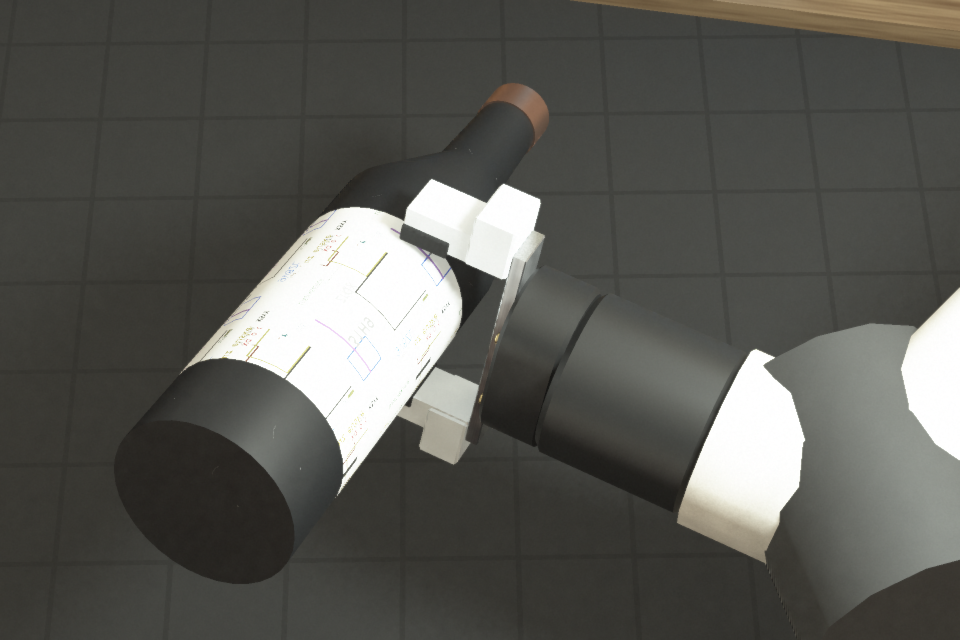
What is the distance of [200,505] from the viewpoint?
0.85 metres

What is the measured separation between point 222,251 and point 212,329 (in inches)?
1.90

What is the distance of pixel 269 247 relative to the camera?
3.801 feet

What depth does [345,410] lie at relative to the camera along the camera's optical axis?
863mm

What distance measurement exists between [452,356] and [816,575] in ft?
0.98

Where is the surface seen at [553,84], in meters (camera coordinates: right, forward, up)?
(0.039, 1.222, 0.126)

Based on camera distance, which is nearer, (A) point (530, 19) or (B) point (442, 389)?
(B) point (442, 389)

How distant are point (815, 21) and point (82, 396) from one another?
0.44 m

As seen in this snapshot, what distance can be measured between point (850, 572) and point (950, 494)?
0.158ft

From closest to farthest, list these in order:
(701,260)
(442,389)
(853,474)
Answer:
(853,474)
(442,389)
(701,260)

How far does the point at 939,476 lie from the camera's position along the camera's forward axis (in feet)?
2.84

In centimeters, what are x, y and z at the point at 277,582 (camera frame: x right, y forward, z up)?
(-9.3, 104.8, -12.0)

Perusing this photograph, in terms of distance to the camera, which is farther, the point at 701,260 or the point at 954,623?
the point at 701,260

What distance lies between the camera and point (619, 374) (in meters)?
0.90

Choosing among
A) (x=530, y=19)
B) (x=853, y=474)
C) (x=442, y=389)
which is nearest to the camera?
(x=853, y=474)

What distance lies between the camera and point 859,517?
862 mm

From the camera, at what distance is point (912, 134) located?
1202 mm

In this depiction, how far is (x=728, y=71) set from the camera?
1227 mm

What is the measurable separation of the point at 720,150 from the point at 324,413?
0.41 m

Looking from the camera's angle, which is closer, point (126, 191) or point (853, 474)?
point (853, 474)

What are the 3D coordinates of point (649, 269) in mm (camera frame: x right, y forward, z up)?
(85, 1151, 25)

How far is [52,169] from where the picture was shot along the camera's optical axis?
1.19m

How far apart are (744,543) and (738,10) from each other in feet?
1.39
